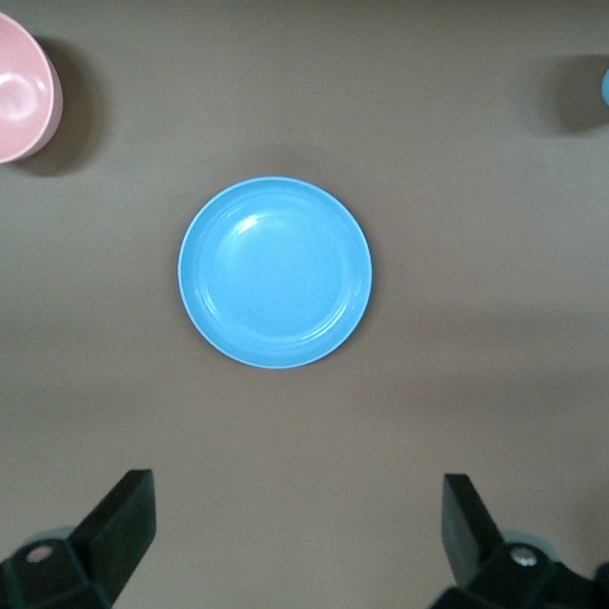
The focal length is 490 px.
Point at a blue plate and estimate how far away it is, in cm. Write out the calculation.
Position in the image: (275, 272)
Opposite edges: (178, 272), (372, 272)
Size in pixels = 372 - 178 = 194 px
True size ~ 20.4 cm
Distance from the camera = focal length * true size / size in pixels = 490 * 20.4 / 194 = 51.5 cm
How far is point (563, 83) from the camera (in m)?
0.502
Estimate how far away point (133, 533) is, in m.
0.133
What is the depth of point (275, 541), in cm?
58.7
